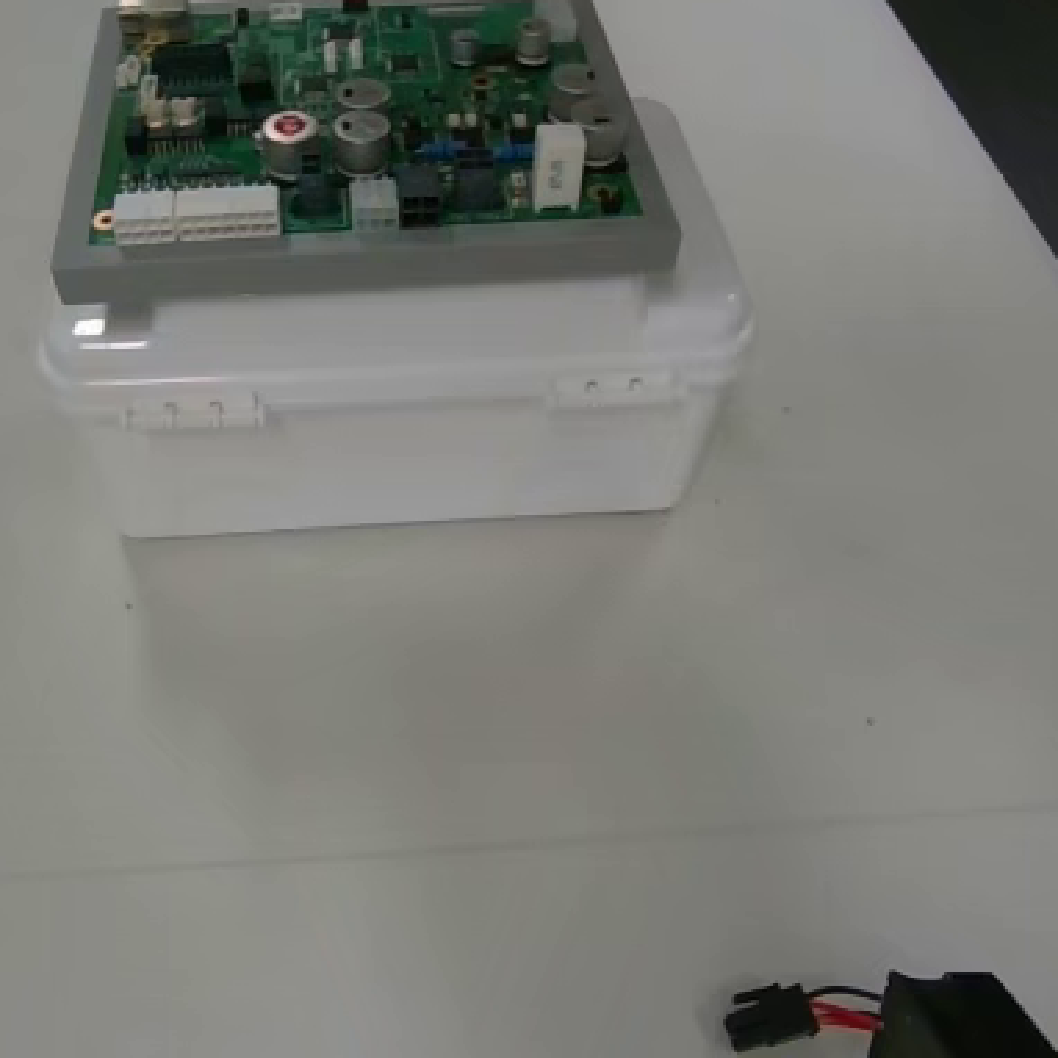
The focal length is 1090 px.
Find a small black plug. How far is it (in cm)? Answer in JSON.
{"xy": [771, 1012], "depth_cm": 32.3}
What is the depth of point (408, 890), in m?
0.356
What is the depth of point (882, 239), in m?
0.571
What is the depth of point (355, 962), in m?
0.342
